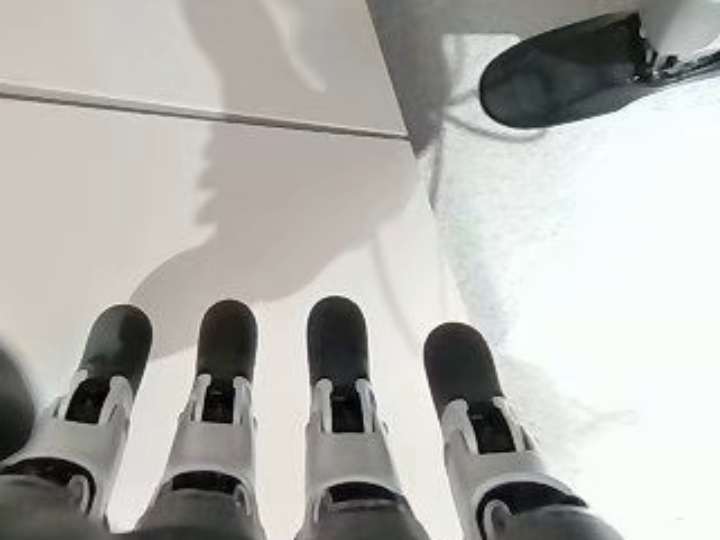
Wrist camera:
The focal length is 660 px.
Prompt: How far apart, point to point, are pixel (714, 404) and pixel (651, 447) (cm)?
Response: 5.2 centimeters

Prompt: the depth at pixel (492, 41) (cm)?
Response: 53.1 centimeters

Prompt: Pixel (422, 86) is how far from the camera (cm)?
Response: 54.4 centimeters

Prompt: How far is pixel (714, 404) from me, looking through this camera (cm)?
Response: 52.3 centimeters

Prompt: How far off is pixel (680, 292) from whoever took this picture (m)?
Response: 0.521 meters

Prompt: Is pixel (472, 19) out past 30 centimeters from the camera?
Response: Yes

